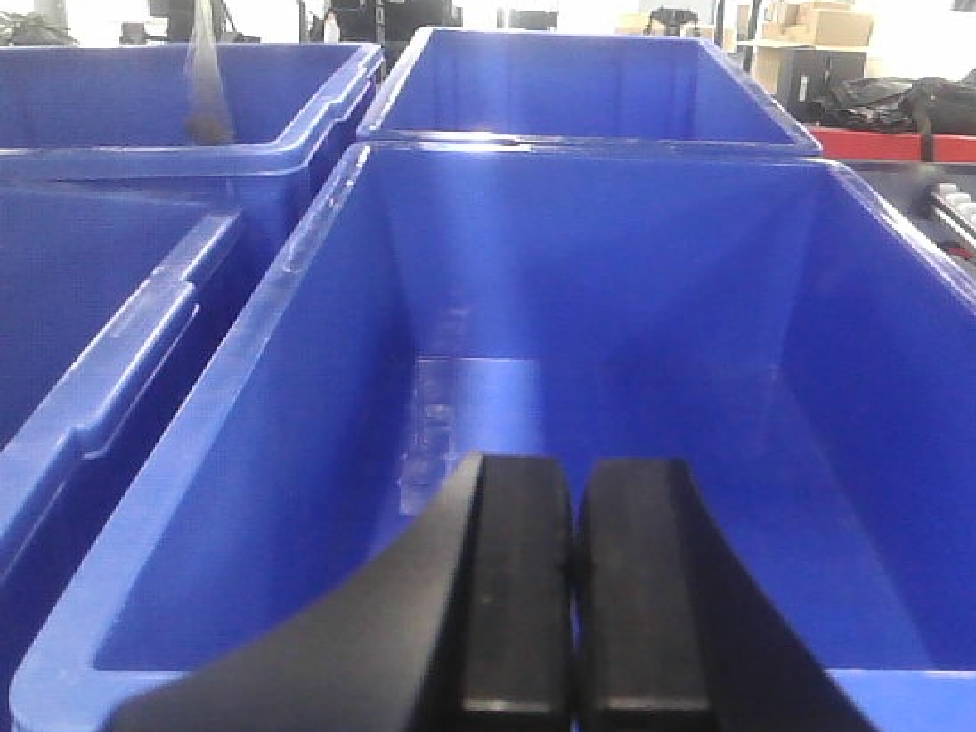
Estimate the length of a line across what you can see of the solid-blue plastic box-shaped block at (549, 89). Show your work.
Real size ≈ 34.4 cm
Edge pixels: (385, 83), (771, 98)
Size in pixels = √((771 − 385)² + (98 − 83)²) = 386 px
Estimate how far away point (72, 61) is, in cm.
78.0
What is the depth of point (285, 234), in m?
0.53
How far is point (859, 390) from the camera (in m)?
0.54
